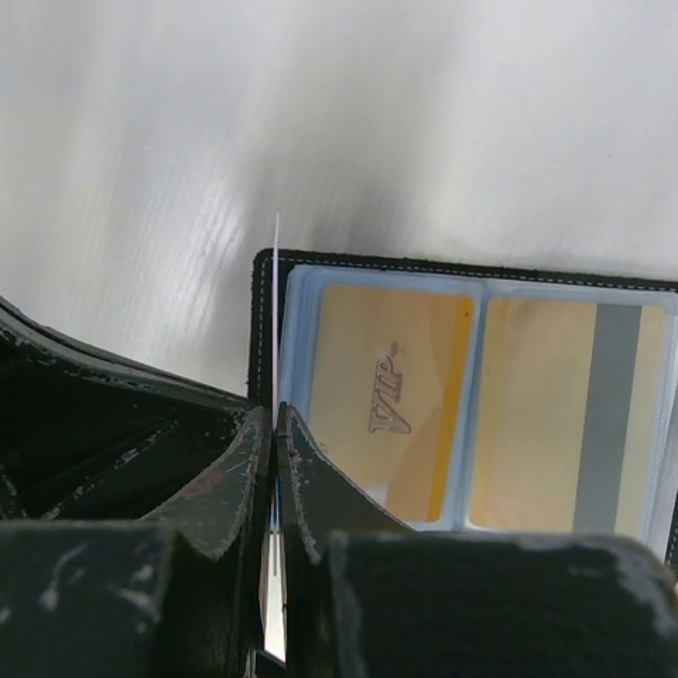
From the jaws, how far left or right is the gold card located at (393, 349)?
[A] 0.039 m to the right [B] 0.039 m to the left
A
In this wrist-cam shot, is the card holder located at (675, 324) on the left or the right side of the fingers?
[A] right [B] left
A
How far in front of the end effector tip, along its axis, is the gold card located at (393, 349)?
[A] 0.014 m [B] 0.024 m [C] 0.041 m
C
